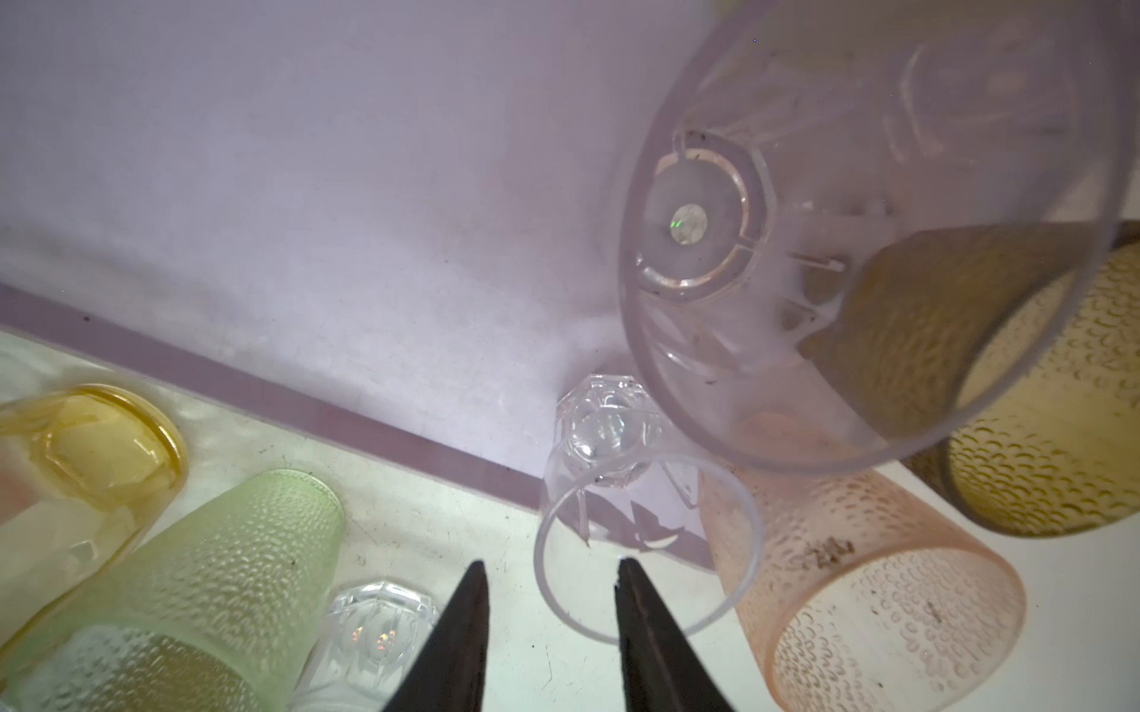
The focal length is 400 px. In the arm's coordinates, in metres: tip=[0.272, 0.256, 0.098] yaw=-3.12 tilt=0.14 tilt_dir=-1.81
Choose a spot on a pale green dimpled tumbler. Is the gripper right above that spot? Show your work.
Pale green dimpled tumbler: at (192, 631)
Where the gripper would land: (548, 412)
Offset right in the picture ≈ -0.103 m
Offset up in the picture ≈ -0.028 m
Picture right, in the arm's axes = (cos(yaw), sin(yaw)) = (cos(-3.12), sin(-3.12)) = (-1.000, -0.022)
Picture up, in the arm's axes = (-sin(yaw), cos(yaw)) = (0.022, -1.000)
Move = offset right * picture right + offset up * picture up = -0.103 * (-1.000, -0.022) + (-0.028) * (0.022, -1.000) = (0.102, 0.030) m
Goal = tip + move = (0.272, 0.256) + (0.102, 0.030) = (0.374, 0.286) m
Length of the move = sqrt(0.102^2 + 0.030^2) = 0.106 m
Lined up (within 0.02 m)? 0.106 >= 0.02, so no
